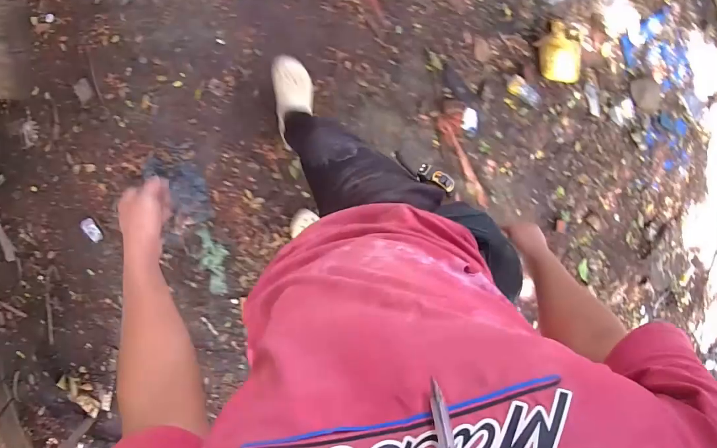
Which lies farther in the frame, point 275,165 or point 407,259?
point 275,165

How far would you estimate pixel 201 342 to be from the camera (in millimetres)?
1388

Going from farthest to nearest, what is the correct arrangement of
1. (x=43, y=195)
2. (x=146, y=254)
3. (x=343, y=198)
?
(x=43, y=195) → (x=343, y=198) → (x=146, y=254)

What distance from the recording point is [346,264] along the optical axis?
1.330 feet

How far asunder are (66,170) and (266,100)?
2.403ft

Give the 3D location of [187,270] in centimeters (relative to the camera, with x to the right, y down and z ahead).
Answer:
(-58.2, 16.1, 129.3)

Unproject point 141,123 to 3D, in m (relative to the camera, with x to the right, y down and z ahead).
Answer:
(-0.695, -0.333, 1.153)

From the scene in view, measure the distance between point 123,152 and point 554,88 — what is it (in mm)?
1640

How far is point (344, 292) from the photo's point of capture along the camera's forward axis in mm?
354

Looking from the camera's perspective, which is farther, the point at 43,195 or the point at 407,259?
the point at 43,195

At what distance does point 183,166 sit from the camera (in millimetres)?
1220

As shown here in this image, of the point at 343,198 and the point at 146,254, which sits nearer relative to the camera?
the point at 146,254

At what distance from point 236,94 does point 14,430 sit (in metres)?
1.766

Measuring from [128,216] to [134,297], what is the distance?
132 mm

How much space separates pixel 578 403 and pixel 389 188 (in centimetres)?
44.7

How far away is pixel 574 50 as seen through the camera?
1.232 m

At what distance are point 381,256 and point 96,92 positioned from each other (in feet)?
3.908

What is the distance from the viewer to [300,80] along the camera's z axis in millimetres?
1161

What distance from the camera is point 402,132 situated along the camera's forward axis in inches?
52.21

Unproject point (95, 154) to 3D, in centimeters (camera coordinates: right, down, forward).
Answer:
(-86.2, -23.7, 112.4)

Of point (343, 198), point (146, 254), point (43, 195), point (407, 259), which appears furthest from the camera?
point (43, 195)

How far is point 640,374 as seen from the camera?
0.690ft

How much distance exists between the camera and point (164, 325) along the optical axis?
0.413 metres
